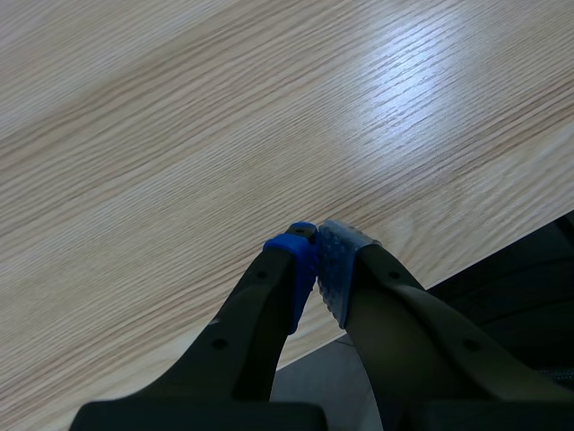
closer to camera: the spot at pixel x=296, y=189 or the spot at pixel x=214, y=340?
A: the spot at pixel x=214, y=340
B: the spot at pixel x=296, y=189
A: the spot at pixel x=214, y=340
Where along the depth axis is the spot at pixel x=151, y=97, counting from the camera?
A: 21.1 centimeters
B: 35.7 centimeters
A: 21.1 centimeters
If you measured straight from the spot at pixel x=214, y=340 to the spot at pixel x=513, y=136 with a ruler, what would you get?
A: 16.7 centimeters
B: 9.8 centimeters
A: 16.7 centimeters
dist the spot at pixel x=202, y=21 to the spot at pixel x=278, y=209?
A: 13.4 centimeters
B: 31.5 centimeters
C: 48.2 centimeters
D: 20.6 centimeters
A: 13.4 centimeters
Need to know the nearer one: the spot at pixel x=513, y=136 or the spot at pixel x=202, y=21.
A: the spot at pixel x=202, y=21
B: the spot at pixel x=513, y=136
B: the spot at pixel x=513, y=136
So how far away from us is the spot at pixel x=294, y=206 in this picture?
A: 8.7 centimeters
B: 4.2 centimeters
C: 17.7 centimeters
C: 17.7 centimeters
